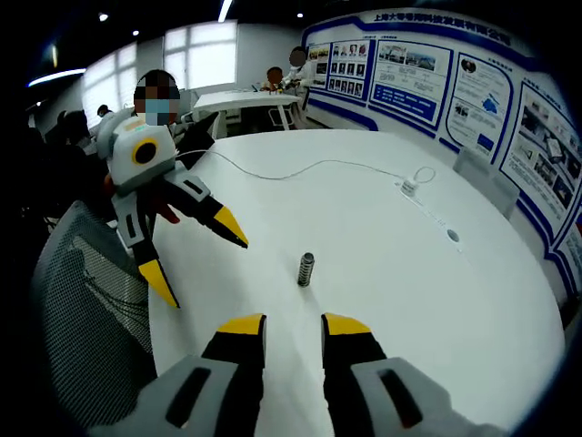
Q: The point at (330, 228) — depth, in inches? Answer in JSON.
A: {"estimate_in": 13.0}
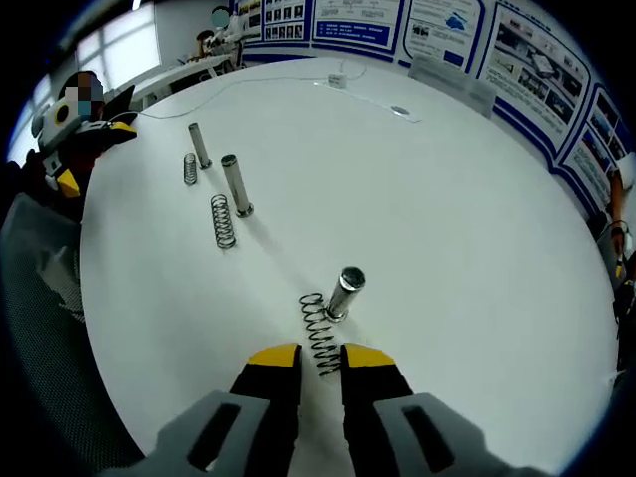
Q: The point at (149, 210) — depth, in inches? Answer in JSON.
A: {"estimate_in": 7.0}
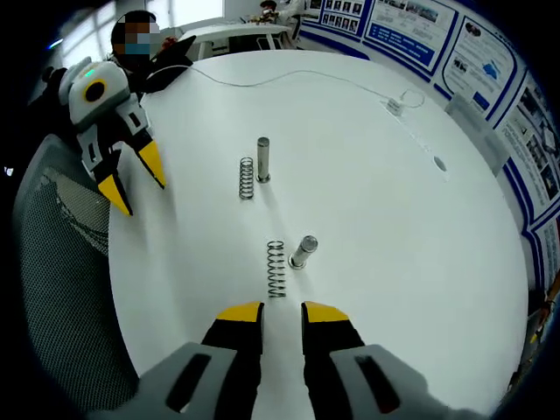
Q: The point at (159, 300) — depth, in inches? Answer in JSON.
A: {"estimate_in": 5.5}
